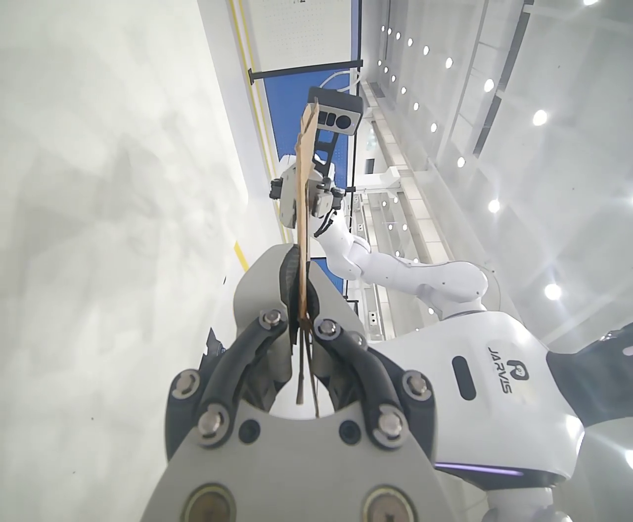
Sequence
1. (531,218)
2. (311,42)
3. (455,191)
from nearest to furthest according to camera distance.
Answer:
(311,42) < (531,218) < (455,191)

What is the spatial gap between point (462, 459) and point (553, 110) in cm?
482.8

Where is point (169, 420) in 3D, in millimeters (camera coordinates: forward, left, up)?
(61, 36, -42)

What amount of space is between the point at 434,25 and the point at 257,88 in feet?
16.73

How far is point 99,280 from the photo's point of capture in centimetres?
22.1

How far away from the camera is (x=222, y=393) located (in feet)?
0.21

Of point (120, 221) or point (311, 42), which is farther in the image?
point (311, 42)

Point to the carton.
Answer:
(303, 222)

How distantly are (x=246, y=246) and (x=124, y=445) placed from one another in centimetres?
212.3

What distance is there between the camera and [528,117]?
3299 millimetres

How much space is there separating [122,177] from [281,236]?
3.65 metres

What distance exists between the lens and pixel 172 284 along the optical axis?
0.34 m

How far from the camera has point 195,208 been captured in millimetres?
400

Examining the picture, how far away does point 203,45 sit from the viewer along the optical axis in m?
0.41

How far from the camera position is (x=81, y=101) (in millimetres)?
195

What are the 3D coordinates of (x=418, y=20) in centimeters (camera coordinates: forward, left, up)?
(504.5, -270.3, 571.8)

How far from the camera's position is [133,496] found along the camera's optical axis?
0.24 m

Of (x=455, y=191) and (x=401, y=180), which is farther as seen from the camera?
(x=401, y=180)
